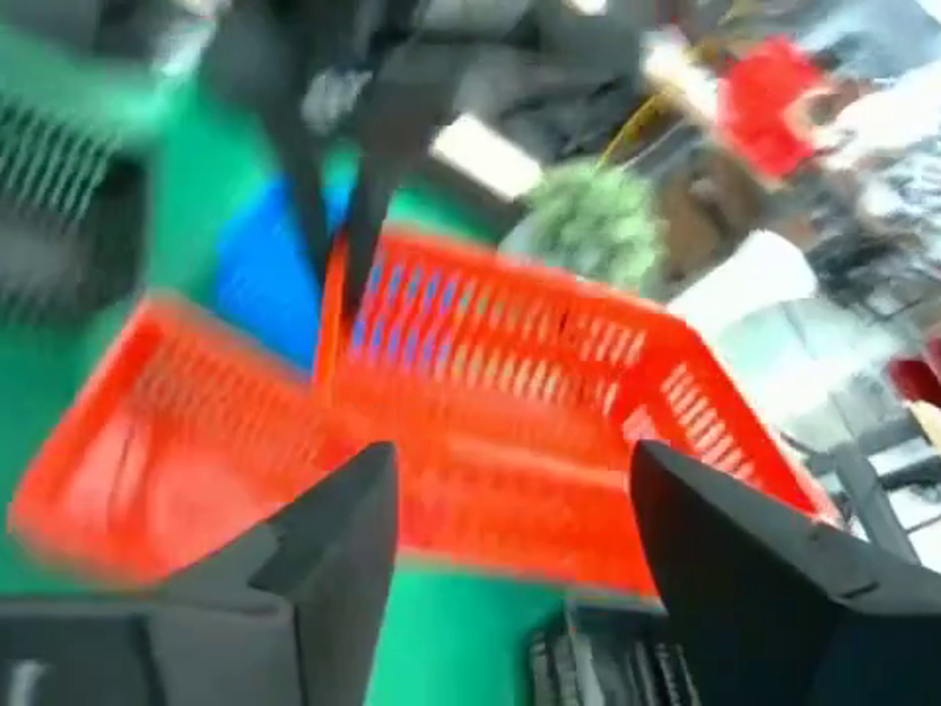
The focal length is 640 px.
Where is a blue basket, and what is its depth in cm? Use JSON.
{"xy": [251, 297], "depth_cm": 35.5}
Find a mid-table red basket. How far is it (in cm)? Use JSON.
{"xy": [500, 365], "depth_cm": 29.8}
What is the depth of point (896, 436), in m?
2.357
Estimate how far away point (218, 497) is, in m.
0.329
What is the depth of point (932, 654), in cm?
4.8
